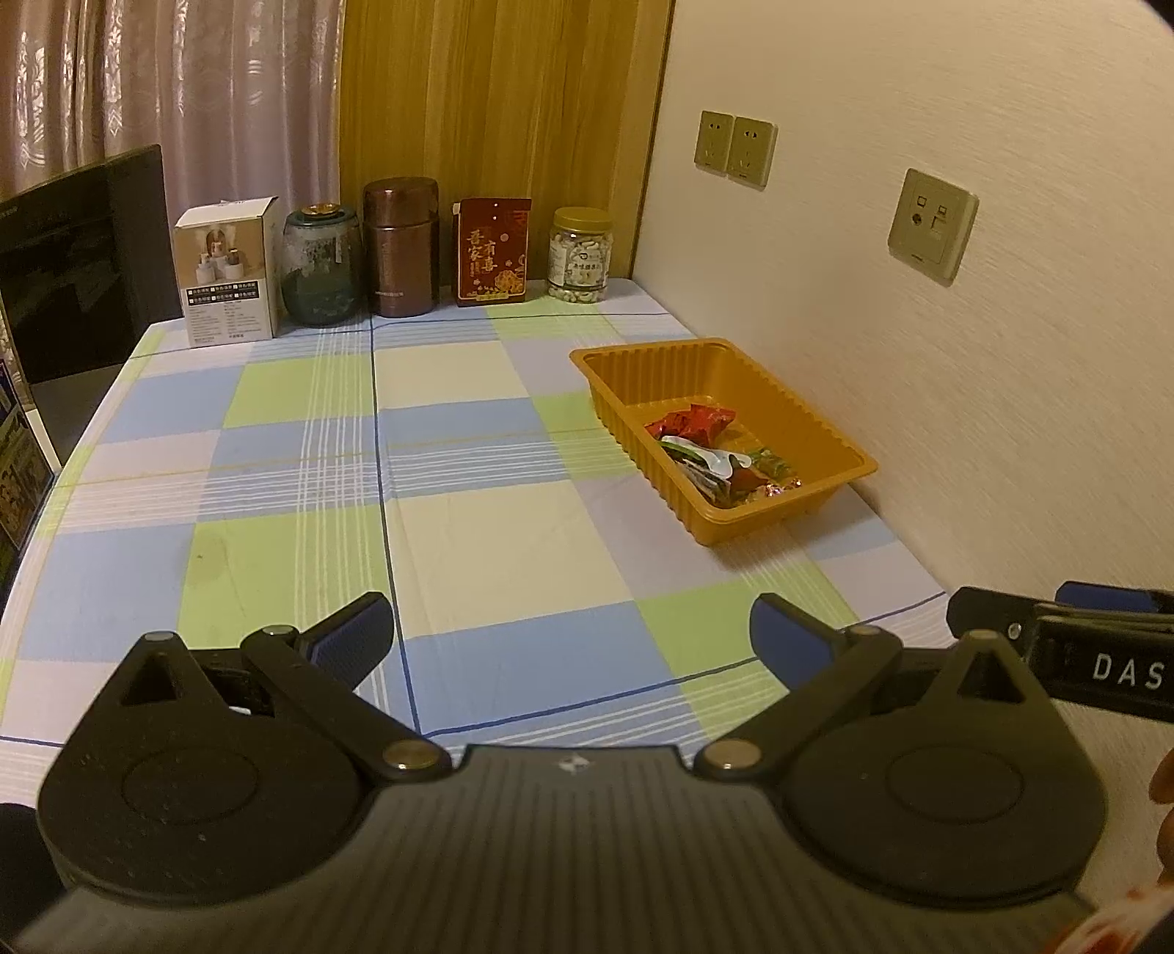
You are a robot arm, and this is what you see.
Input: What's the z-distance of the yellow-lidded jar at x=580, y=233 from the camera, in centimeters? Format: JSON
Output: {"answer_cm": 78.8}
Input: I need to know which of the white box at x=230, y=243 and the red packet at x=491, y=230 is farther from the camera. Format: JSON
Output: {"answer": "red packet"}
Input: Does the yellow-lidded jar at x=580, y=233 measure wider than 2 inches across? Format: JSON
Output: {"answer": true}
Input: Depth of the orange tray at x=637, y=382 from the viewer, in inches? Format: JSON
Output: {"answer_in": 24.2}
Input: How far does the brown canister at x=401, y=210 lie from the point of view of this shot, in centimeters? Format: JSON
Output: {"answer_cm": 67.4}
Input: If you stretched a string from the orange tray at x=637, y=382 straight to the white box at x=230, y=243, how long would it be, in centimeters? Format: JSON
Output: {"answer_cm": 55.7}
